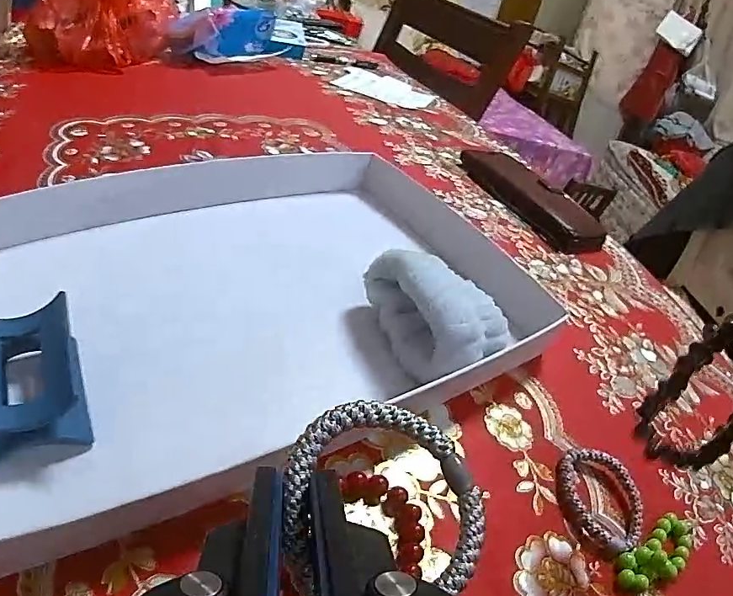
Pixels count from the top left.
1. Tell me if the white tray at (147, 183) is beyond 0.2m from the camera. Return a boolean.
true
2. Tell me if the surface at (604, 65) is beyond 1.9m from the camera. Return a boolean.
true
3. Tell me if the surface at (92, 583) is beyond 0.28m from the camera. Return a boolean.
false
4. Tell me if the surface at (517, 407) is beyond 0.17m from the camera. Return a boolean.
true
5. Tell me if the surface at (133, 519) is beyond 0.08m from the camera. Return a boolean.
true
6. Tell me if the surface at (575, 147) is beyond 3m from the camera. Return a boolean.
false
